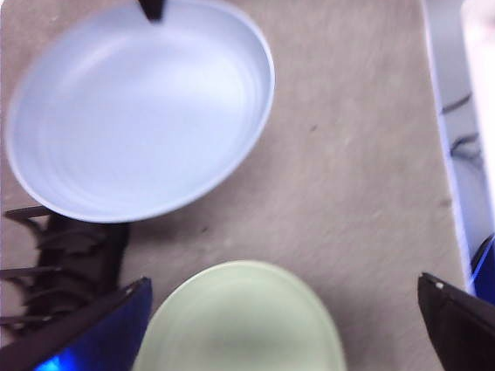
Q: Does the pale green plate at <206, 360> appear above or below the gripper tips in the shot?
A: Below.
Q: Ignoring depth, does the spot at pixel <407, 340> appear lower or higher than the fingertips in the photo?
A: Lower.
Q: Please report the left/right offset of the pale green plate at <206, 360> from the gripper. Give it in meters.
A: Left by 0.016 m.
